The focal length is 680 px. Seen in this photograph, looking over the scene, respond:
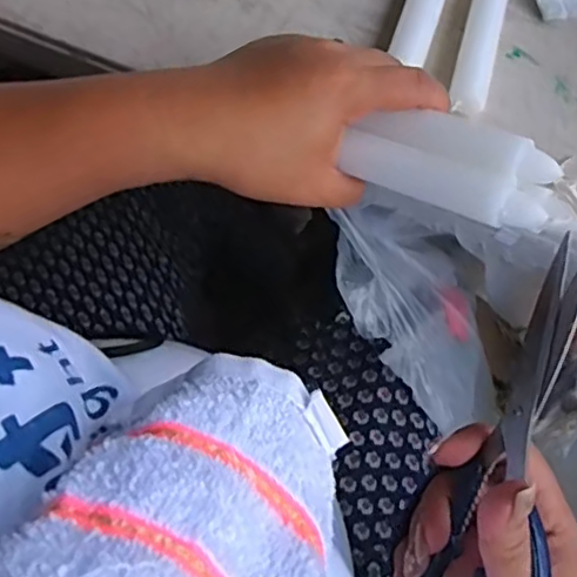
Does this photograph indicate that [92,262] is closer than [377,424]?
No

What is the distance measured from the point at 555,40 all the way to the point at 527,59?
0.024 meters

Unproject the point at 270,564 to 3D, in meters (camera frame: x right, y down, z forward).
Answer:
(-0.003, 0.081, 0.222)

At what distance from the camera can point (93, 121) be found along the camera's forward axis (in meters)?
0.301

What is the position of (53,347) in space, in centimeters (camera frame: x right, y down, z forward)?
(-8.9, 2.1, 29.5)

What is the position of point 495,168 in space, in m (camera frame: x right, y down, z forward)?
(0.092, -0.053, 0.288)

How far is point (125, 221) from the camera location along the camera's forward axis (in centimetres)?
59.8

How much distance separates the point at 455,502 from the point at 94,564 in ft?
0.597

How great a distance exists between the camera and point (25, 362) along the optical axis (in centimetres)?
26.8

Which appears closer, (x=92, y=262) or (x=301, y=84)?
(x=301, y=84)

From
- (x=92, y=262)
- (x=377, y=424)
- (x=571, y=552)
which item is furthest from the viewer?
(x=92, y=262)

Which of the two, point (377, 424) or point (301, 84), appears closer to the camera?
point (301, 84)

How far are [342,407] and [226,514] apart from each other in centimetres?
26.4

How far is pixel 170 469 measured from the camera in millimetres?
213

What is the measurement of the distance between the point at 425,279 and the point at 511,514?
0.816 ft

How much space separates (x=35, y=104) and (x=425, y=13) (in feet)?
0.726

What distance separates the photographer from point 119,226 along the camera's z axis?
0.591 meters

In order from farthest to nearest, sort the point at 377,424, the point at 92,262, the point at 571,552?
the point at 92,262, the point at 377,424, the point at 571,552

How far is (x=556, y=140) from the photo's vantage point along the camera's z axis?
375 millimetres

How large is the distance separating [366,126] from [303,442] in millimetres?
148

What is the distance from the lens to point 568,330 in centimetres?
28.1

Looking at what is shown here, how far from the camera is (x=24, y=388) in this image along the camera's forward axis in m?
0.260

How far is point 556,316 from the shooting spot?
0.287m
